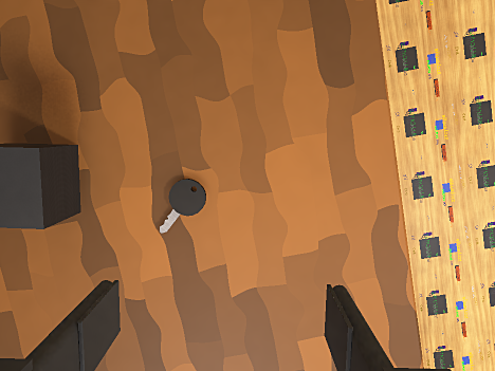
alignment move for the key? 3.4 centimeters to the left / 2.2 centimeters up
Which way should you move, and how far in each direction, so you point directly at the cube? 12.2 centimeters to the left / 3.9 centimeters up
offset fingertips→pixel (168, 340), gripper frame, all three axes 4.9 centimeters to the left / 8.3 centimeters down / 12.1 centimeters forward
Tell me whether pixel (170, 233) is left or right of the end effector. left
